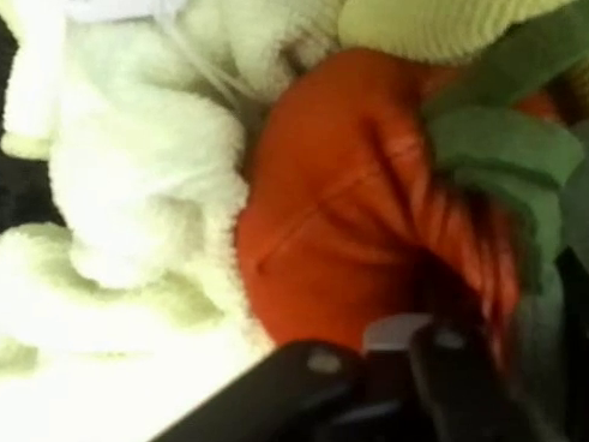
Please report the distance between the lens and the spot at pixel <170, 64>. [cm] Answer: around 17.2 centimetres
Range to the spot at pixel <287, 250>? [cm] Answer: around 16.2 centimetres
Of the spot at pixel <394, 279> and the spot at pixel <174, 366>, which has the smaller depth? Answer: the spot at pixel <394, 279>
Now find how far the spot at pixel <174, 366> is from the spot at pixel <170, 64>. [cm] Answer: around 6.7 centimetres
